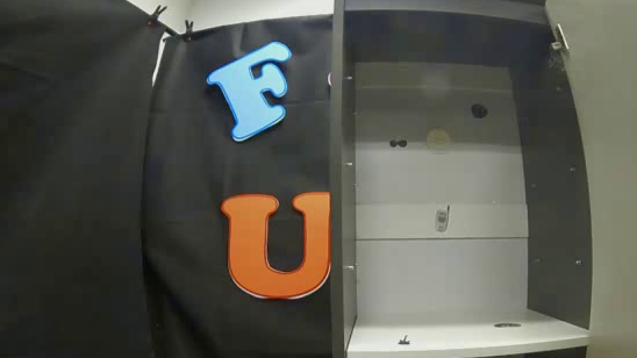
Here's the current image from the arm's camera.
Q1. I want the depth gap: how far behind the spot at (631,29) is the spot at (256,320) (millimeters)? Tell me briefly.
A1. By about 552 mm.

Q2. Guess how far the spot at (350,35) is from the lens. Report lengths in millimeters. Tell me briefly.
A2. Around 589 mm.

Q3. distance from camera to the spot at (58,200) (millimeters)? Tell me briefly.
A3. 711 mm from the camera.

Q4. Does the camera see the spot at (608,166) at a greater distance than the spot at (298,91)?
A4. no

